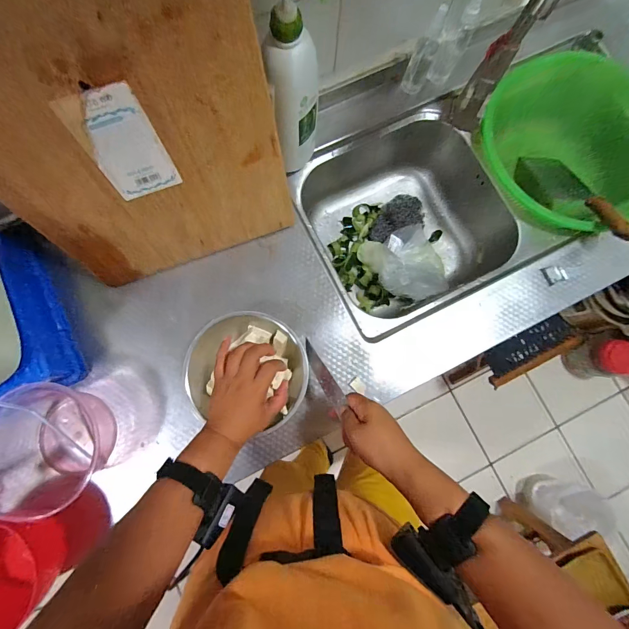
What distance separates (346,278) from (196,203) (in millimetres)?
381

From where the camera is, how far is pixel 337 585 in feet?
0.88

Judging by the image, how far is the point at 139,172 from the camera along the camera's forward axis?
40.0cm

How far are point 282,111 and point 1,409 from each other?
570 millimetres

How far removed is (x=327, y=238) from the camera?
0.79 m

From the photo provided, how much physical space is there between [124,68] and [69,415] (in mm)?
500

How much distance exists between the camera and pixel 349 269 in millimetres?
753

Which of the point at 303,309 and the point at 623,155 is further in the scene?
the point at 623,155

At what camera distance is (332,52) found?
520 millimetres

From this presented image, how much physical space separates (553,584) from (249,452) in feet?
1.30

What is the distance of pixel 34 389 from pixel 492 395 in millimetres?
1320

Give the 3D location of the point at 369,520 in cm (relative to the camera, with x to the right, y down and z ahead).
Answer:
(6.6, 24.9, 40.5)

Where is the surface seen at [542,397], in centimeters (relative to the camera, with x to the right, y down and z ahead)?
(86.7, 31.4, 126.7)

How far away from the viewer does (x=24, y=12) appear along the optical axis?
0.26 metres

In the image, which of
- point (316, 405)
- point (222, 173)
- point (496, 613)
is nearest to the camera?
point (496, 613)

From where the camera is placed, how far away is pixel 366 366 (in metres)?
0.56

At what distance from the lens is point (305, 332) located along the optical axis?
55.5 cm

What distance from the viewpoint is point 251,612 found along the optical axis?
24.7cm

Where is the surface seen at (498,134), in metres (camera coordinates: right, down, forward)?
(0.392, -0.385, 0.693)

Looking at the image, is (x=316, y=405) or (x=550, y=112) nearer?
(x=316, y=405)

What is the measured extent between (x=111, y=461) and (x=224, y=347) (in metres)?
0.27

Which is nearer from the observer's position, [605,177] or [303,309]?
[303,309]

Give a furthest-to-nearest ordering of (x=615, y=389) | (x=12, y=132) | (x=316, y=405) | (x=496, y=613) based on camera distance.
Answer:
(x=615, y=389)
(x=316, y=405)
(x=12, y=132)
(x=496, y=613)
